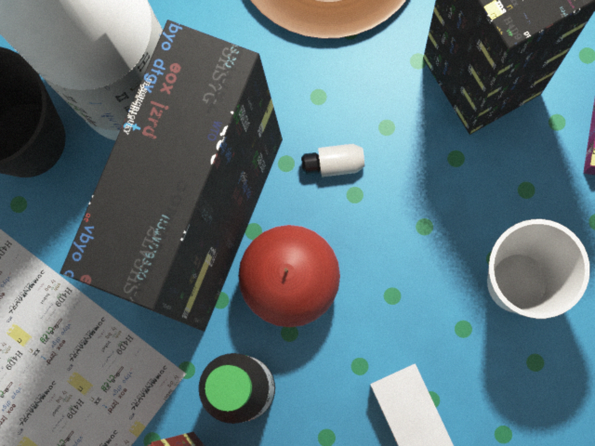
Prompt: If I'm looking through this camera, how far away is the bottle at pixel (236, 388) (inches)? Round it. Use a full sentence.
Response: The bottle at pixel (236, 388) sits 29 inches from the camera.

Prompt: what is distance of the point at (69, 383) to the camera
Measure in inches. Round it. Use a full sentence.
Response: From the look of it, the point at (69, 383) is 34 inches from the camera.

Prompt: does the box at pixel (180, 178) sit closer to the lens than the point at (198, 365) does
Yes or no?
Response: yes

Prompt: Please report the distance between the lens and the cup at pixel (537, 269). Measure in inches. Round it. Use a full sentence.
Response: The cup at pixel (537, 269) lies at roughly 33 inches from the camera.

